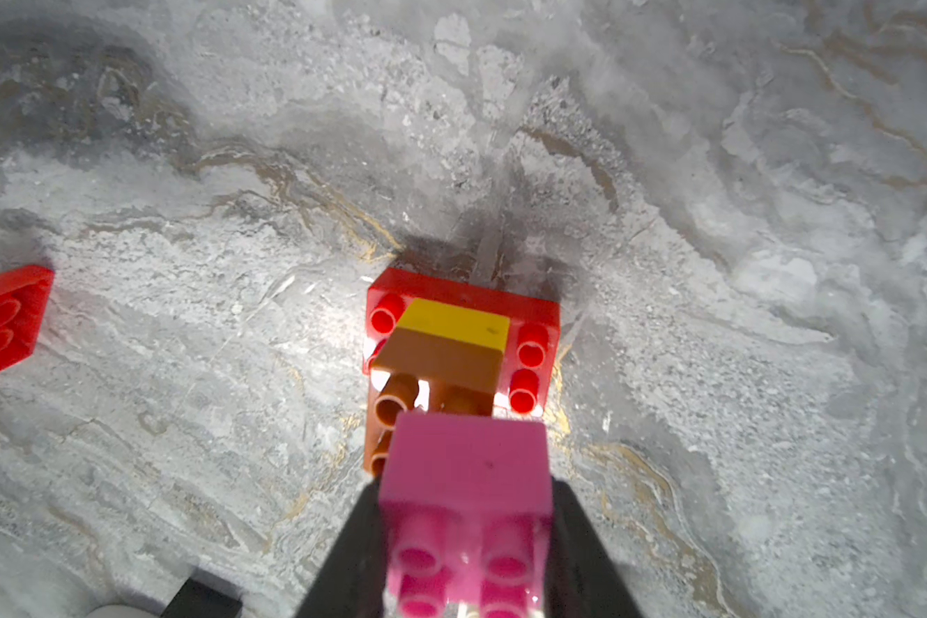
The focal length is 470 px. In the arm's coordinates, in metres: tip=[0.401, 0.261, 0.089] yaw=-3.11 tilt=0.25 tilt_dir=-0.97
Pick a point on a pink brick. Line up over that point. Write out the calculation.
Pink brick: at (465, 465)
Going straight down, the gripper lands at: (473, 511)
Error right in the picture: about -0.002 m
Error up in the picture: about 0.012 m
Picture right, in the arm's axes = (cos(yaw), sin(yaw)) = (cos(-3.11), sin(-3.11)) = (-1.000, -0.032)
Picture up, in the arm's axes = (-sin(yaw), cos(yaw)) = (0.032, -1.000)
Move = error right * picture right + error up * picture up = -0.002 * (-1.000, -0.032) + 0.012 * (0.032, -1.000) = (0.002, -0.012) m
Target = tip + move = (0.401, 0.261) + (0.002, -0.012) = (0.403, 0.249) m
Length of the move = sqrt(0.002^2 + (-0.012)^2) = 0.012 m
Lined up already (within 0.02 m)? 0.012 < 0.02, so yes
